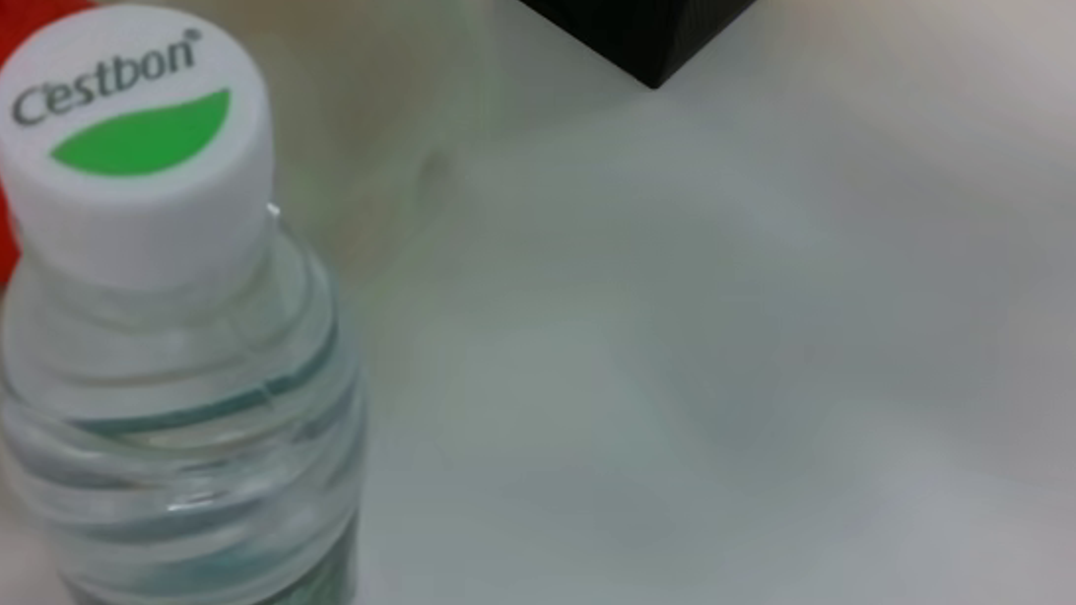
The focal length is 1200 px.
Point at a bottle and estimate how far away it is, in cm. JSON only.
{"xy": [180, 432], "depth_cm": 17.6}
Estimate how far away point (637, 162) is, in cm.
37.5
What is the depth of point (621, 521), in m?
0.310
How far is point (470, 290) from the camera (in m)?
0.344
